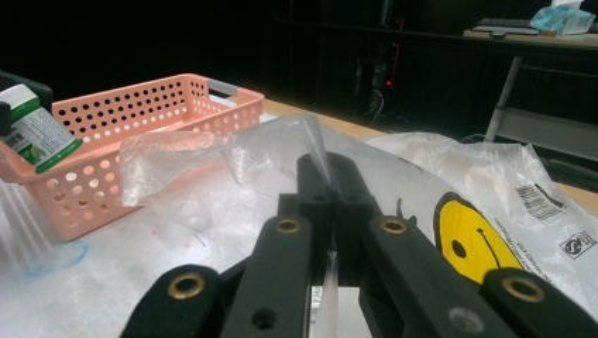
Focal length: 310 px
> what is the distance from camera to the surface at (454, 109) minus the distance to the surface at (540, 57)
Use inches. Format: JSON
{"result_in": 31.4}
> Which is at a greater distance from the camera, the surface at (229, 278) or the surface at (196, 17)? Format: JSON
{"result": "surface at (196, 17)"}
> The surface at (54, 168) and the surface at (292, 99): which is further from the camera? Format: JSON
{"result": "surface at (292, 99)"}
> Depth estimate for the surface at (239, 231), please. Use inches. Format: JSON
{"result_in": 12.1}
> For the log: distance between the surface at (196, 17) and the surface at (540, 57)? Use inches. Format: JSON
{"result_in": 47.5}
